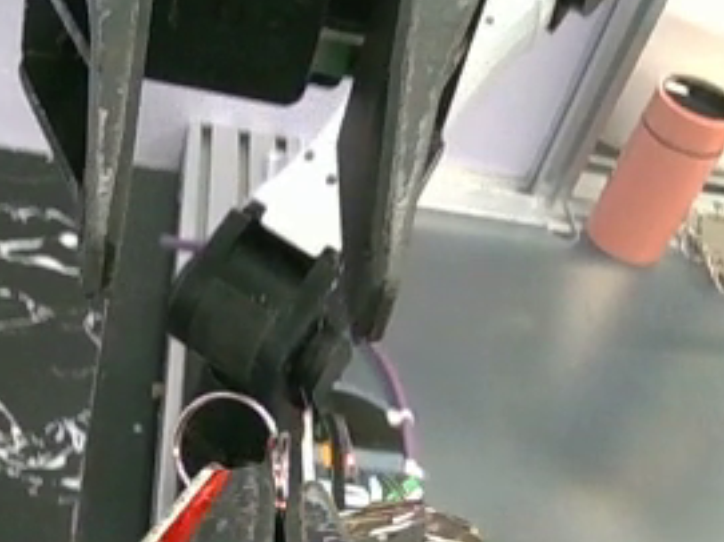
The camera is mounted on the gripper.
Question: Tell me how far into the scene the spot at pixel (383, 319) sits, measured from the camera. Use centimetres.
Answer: around 17.4 cm

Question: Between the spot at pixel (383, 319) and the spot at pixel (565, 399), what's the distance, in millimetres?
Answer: around 546 mm

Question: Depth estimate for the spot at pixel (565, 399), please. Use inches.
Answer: around 27.5 in

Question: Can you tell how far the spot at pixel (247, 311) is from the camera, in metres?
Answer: around 0.493 m

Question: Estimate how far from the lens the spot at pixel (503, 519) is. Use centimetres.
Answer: around 60.6 cm

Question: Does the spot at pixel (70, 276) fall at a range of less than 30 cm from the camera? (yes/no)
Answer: no

